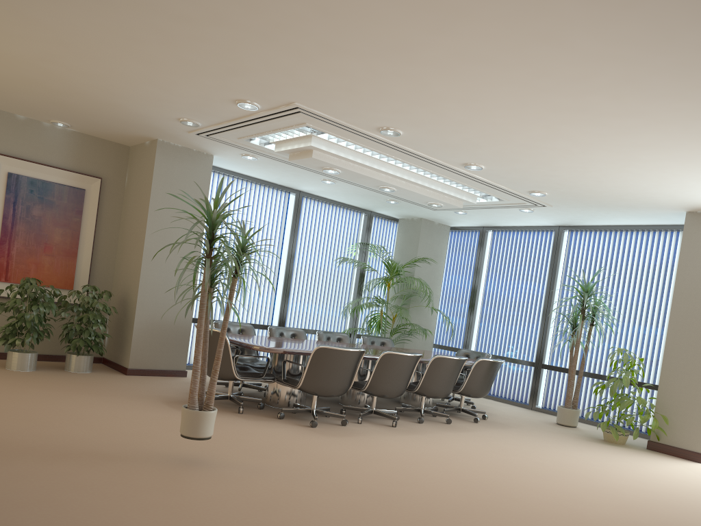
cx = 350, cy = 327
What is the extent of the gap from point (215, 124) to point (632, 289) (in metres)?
6.35

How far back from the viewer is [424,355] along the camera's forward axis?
8.20 metres

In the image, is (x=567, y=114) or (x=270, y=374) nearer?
(x=567, y=114)

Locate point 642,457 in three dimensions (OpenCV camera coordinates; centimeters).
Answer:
(344, 153, 711)

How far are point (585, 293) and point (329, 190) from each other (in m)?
4.15

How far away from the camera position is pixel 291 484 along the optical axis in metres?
4.20

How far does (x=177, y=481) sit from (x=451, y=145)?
13.8 ft

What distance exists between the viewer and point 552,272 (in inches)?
388

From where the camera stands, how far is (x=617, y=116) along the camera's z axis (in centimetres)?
473

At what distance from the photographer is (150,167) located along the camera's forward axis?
776 cm

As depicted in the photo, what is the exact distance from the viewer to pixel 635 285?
8983 millimetres

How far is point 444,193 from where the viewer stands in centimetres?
805

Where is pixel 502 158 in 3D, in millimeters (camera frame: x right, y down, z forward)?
(1597, -1776, 6359)

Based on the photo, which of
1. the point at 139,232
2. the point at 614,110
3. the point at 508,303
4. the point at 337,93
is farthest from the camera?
the point at 508,303

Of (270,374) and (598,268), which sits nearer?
(270,374)

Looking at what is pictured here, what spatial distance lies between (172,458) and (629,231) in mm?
7587

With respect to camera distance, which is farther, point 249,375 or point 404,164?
point 404,164

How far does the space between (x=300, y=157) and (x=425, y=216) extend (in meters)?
4.28

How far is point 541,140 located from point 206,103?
3.21m

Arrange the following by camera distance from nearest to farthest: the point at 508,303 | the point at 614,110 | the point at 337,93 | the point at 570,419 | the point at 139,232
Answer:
the point at 614,110 → the point at 337,93 → the point at 139,232 → the point at 570,419 → the point at 508,303

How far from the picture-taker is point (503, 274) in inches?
423

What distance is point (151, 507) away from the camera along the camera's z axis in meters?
3.41

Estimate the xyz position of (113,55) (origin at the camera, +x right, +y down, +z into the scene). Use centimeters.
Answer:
(-193, -222, 493)
